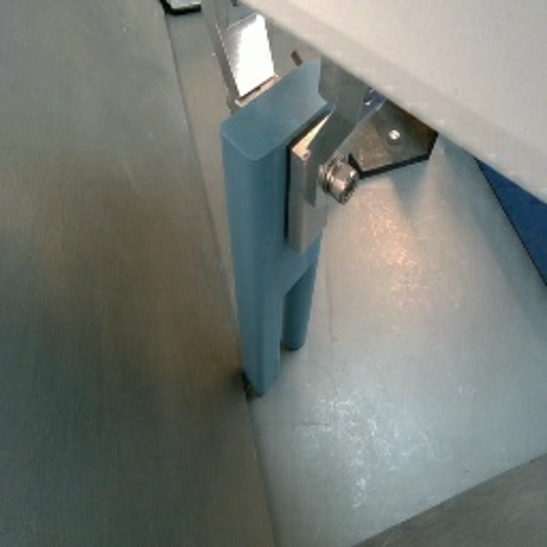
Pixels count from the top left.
Estimate the camera's range to the spot at (325, 157). In centimetres, please.
=> 11.4 cm
Is the spot at (522, 300) nearer the camera than the spot at (176, 526), or is it the reverse?
=> The spot at (176, 526)
Find the depth of the spot at (541, 257). In centimetres, please.
=> 26.7 cm
What's the distance to the spot at (304, 242) from the camera position? In centimetres, please.
=> 14.5 cm
How far is the spot at (317, 526) from me, looking through this camera? In centimetres, please.
=> 19.1 cm
Report the depth value at the spot at (107, 120). In centimetres, please.
=> 24.4 cm
